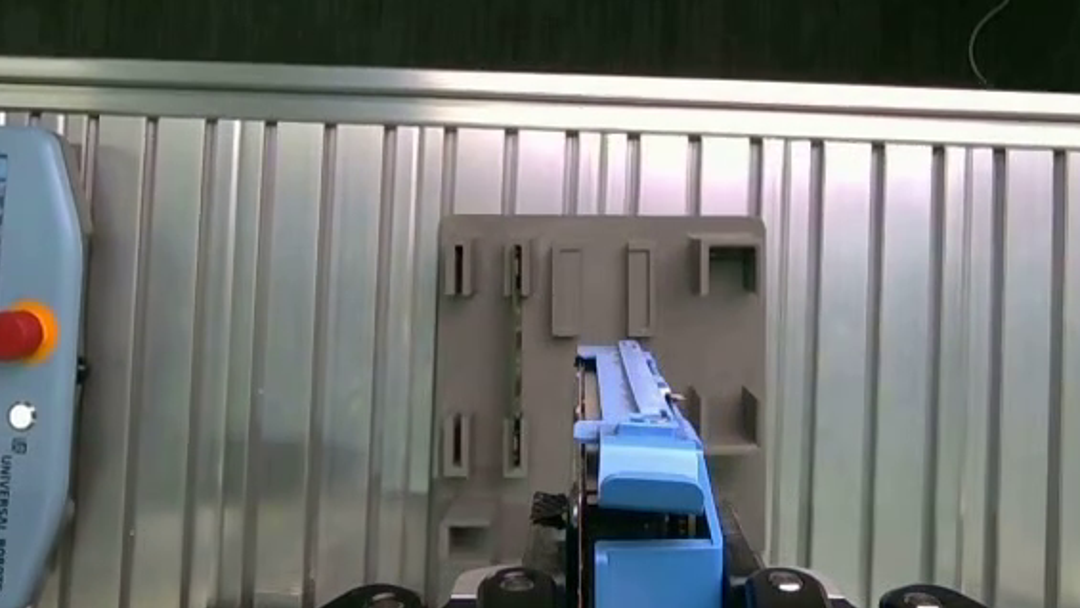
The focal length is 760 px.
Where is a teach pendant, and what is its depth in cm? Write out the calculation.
Location: (14, 390)
Opposite edges: (31, 127), (31, 601)
Apparent size = 601 − 127 = 474 px
Physical size ≈ 28.4 cm
Depth = focal length × physical size ÷ apparent size = 760 × 28.4 ÷ 474 = 45.5 cm
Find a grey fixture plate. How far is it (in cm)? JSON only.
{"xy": [486, 316], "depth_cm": 47.9}
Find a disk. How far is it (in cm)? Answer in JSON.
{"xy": [635, 438], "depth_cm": 13.9}
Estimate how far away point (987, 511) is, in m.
0.483
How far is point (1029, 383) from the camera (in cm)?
48.5
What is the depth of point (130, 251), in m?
0.490
